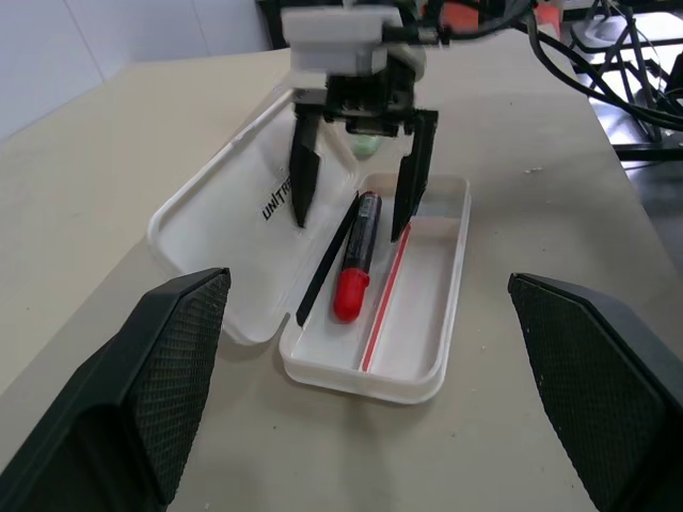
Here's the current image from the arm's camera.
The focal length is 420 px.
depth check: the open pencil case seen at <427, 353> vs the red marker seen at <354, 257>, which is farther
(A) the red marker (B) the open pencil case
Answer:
(A)
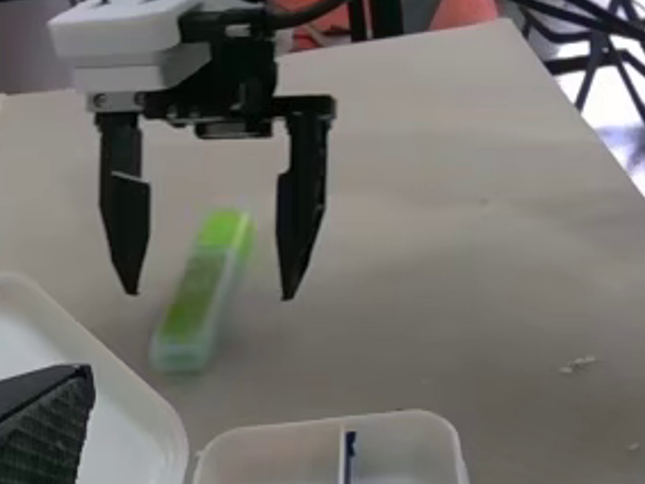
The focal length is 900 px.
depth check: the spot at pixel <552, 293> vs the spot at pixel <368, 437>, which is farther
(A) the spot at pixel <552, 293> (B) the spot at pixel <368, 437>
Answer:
(A)
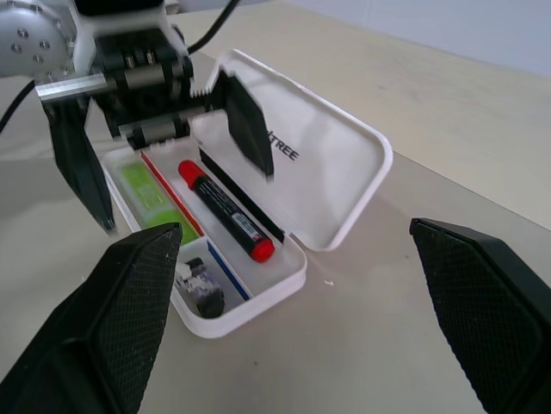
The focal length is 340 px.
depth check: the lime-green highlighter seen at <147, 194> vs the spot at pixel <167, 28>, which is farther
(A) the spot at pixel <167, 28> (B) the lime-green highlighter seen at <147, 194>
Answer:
(B)
